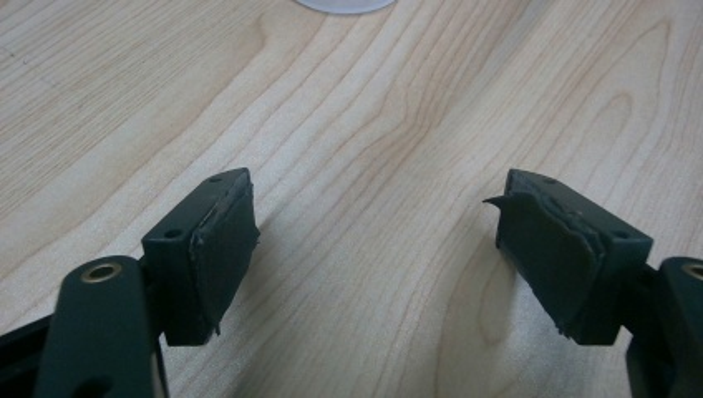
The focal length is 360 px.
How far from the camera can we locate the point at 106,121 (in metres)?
0.12

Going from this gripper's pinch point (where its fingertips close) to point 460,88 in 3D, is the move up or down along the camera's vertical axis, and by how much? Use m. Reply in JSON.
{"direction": "up", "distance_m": 0.042}

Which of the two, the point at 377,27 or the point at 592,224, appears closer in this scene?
the point at 592,224

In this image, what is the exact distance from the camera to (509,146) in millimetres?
119

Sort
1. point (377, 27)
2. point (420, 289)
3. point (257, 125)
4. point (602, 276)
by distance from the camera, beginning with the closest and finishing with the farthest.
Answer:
1. point (602, 276)
2. point (420, 289)
3. point (257, 125)
4. point (377, 27)

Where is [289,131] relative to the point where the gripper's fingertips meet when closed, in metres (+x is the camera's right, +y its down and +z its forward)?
(-0.031, -0.025, 0.009)

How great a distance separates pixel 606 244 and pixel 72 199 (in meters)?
0.14

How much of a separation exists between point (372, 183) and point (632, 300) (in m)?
0.07

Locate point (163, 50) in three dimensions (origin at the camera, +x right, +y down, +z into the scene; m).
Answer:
(-0.072, -0.057, 0.136)

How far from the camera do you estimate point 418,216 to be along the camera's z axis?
0.11 metres

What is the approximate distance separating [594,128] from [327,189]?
94mm

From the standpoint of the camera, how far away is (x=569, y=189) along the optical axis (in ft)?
0.26

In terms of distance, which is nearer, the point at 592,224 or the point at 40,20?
the point at 592,224

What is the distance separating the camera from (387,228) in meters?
0.11

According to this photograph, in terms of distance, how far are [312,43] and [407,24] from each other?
0.04 meters

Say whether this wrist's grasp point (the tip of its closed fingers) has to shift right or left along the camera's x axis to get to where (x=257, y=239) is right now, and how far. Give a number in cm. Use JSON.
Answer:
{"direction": "left", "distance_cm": 3.7}

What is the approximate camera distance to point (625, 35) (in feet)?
0.47

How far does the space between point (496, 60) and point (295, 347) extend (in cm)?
12.2

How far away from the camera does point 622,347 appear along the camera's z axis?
0.299ft

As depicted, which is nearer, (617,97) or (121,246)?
(121,246)

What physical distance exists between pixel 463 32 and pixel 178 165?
0.12 metres

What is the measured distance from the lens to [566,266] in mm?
70

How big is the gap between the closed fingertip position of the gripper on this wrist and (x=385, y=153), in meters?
0.02

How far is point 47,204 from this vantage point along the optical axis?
0.356 ft

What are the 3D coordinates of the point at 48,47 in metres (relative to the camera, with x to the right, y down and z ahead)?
(-0.116, -0.058, 0.137)

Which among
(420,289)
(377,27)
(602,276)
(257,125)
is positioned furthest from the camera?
(377,27)

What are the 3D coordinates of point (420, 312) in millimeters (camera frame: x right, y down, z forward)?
(18, 30, 96)
